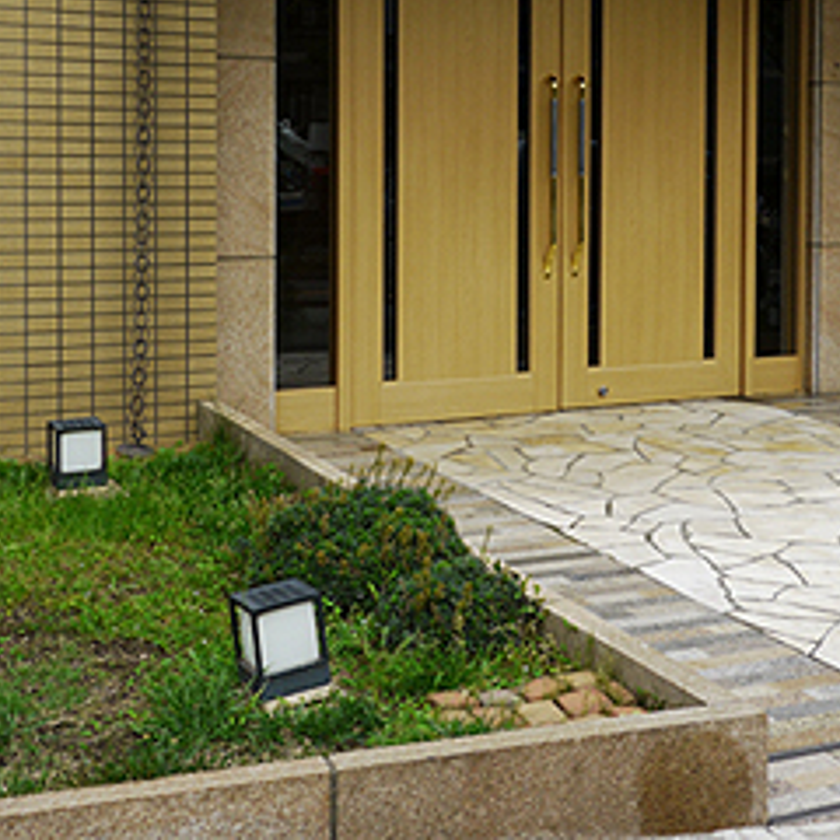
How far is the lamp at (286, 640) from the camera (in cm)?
340.8
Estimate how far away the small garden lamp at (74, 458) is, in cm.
509.6
